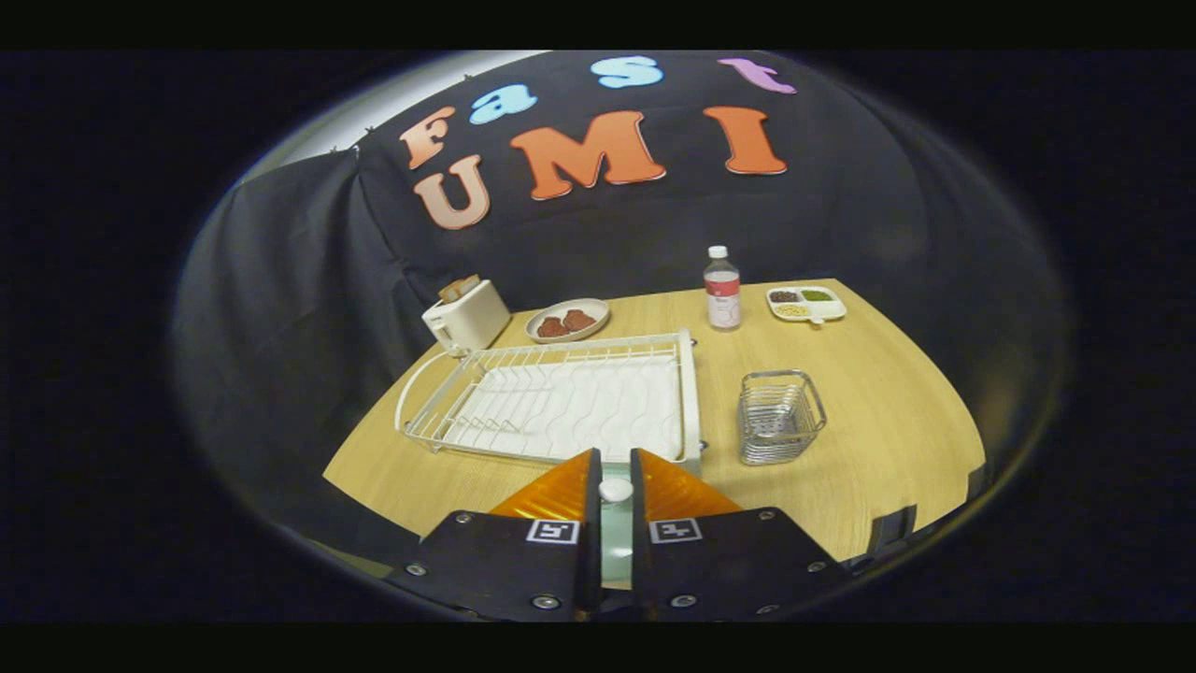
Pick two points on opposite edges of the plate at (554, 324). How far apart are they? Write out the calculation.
Real span ≈ 20.5 cm
Edge pixels: (525, 331), (609, 312)
Span in the image = √((609 - 525)² + (331 - 312)²) = 86 px
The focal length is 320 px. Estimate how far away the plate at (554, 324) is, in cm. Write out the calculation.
Distance = focal length × real span / span in the image = 320 × 20.5 / 86 = 76.3 cm
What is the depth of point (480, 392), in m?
0.610
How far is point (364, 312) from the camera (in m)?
0.962
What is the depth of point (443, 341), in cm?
75.2
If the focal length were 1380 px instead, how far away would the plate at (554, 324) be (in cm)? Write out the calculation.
Distance = focal length × real span / span in the image = 1380 × 20.5 / 86 = 329.0 cm
